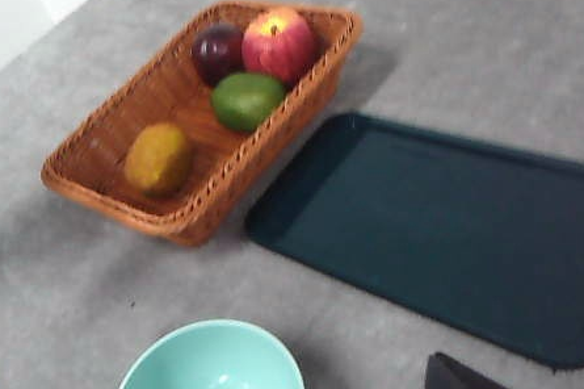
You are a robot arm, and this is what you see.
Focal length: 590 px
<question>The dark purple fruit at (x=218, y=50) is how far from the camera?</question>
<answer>57.9 centimetres</answer>
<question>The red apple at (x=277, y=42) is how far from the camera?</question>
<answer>53.5 centimetres</answer>
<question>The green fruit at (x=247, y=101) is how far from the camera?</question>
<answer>52.4 centimetres</answer>
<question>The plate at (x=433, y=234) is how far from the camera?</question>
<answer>43.6 centimetres</answer>
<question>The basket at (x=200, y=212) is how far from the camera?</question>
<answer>44.9 centimetres</answer>
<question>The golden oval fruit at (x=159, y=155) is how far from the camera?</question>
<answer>51.3 centimetres</answer>
